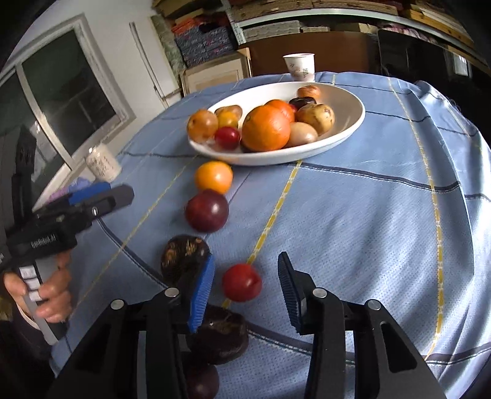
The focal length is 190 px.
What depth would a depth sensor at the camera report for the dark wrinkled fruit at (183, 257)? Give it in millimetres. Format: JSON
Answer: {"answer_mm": 140}
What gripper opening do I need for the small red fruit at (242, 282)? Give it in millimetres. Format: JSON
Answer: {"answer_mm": 27}
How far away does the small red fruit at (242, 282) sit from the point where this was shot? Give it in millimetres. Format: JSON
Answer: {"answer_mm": 115}
